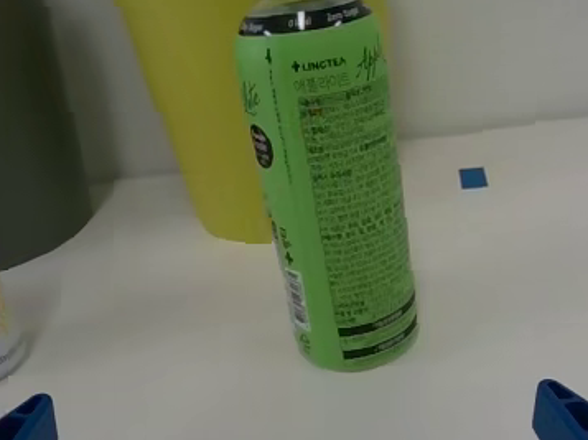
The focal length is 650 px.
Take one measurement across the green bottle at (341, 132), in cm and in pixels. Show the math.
Actual size ≈ 6.0 cm
Opposite edges: (254, 145), (393, 125)
Size in pixels = √((393 - 254)² + (145 - 125)²) = 140 px
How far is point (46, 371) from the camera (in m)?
0.360
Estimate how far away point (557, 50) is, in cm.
54.8
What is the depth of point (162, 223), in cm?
52.2
